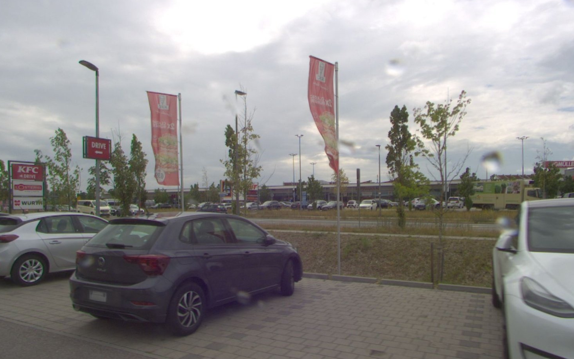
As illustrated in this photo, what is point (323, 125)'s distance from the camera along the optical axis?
1341 centimetres

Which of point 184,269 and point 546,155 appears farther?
point 546,155

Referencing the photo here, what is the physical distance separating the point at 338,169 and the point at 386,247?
3.82 meters

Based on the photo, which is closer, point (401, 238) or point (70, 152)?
point (401, 238)

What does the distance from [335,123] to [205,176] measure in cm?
4661

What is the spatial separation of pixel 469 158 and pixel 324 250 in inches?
285

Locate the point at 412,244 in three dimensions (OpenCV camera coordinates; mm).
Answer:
(4873, 2434, 14935)

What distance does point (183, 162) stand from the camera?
17.7 meters

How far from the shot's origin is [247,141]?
1485 cm

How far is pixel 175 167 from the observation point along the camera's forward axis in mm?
17471

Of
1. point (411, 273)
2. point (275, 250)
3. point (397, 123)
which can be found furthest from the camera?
point (397, 123)

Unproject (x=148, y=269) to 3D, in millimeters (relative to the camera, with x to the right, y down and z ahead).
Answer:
(-1567, 971, 4278)

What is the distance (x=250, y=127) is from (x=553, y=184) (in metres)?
37.7

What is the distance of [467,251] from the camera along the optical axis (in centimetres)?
1375

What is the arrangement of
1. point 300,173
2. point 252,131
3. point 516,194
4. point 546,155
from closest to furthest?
point 252,131 < point 546,155 < point 516,194 < point 300,173

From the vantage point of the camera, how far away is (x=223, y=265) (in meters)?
5.13

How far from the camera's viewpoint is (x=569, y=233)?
500cm

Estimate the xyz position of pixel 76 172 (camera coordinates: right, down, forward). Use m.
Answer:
(-12.09, -0.36, 22.08)

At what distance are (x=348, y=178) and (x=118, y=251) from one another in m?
40.4

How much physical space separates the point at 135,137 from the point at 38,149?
36.3 ft

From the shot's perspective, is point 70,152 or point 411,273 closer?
point 411,273

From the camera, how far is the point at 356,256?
595 inches

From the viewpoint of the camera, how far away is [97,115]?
1247 centimetres
